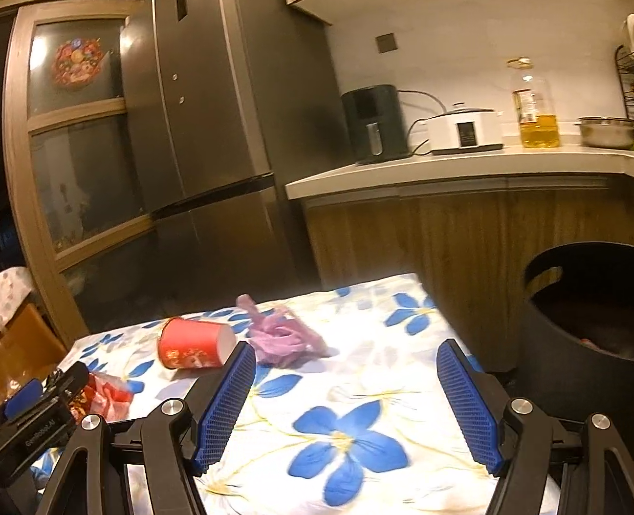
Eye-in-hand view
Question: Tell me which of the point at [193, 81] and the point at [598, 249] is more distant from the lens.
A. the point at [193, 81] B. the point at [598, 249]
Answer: A

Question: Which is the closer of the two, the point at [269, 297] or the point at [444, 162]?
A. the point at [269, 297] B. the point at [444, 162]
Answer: B

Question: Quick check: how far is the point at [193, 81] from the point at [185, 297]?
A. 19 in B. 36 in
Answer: B

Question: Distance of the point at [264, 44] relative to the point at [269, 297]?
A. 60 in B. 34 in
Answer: B

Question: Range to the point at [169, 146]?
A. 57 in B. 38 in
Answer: B

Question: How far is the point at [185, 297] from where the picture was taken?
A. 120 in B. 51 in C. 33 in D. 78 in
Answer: B

